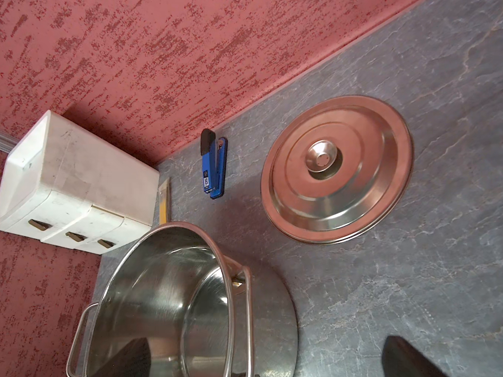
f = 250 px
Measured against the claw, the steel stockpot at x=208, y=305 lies left.
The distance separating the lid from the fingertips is 35.8 centimeters.
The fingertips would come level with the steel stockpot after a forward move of 28.2 centimeters.
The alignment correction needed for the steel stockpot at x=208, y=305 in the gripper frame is 10.4 centimeters to the left and 27.1 centimeters down.
